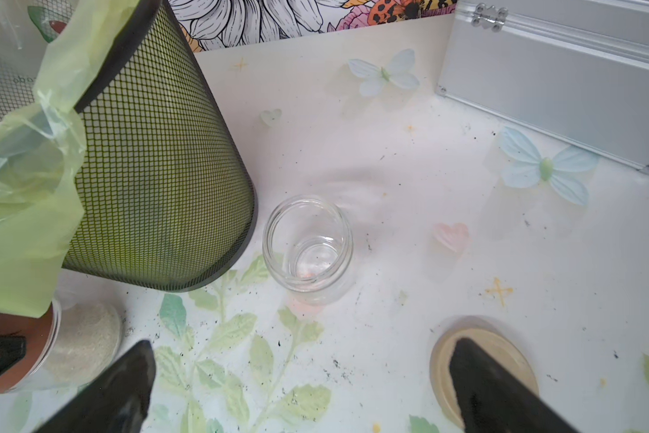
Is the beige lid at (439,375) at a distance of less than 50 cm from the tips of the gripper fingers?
Yes

